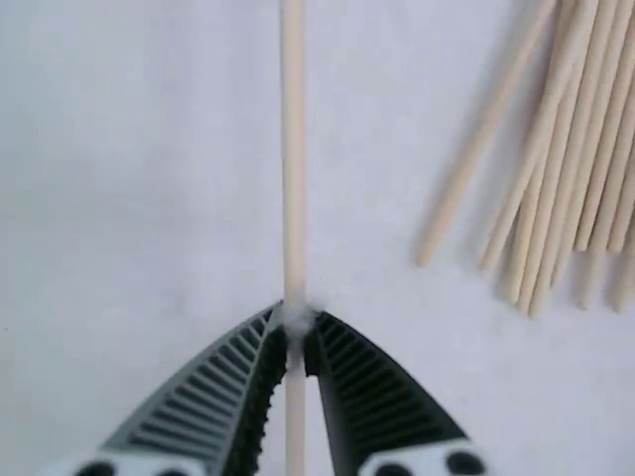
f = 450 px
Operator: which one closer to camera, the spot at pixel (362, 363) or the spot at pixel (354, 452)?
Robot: The spot at pixel (354, 452).
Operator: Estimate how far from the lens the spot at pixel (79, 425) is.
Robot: ~0.224 metres.
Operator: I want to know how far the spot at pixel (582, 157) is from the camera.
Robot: ~0.166 metres.
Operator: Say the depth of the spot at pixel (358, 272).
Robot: ~0.190 metres.
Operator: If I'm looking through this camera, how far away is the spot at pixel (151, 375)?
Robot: ~0.212 metres.
